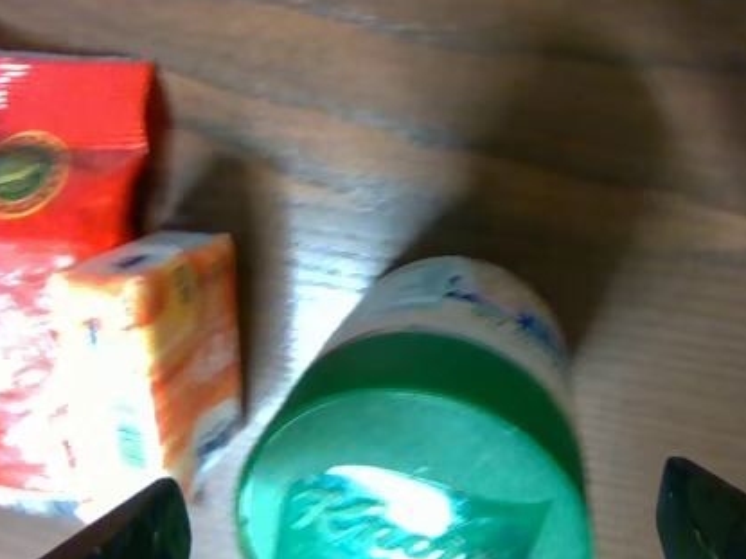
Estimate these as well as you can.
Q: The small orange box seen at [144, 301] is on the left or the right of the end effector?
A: left
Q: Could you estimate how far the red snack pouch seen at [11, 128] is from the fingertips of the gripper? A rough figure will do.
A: 16 centimeters
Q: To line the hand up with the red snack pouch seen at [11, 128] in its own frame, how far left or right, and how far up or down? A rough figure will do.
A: left: 12 centimeters / up: 5 centimeters
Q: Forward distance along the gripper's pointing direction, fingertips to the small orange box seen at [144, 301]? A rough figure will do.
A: 6 centimeters
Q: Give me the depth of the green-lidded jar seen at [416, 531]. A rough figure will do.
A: 11 centimeters
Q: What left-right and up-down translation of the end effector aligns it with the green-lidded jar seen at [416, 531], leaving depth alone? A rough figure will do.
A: right: 0 centimeters / down: 1 centimeter
